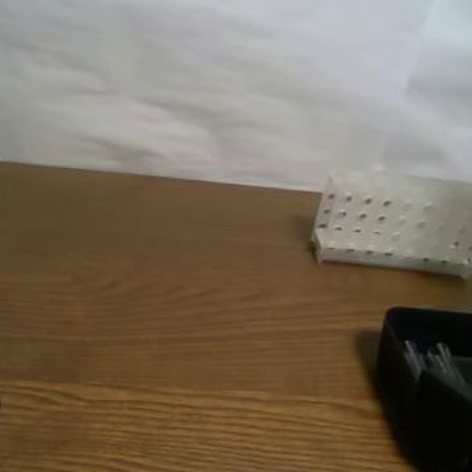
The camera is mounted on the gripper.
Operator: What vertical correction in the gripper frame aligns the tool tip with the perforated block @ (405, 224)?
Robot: down 11.8 cm
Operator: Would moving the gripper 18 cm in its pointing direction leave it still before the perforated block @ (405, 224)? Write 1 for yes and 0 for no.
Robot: 1
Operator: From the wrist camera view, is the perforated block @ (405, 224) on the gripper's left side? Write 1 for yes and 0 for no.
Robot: 0
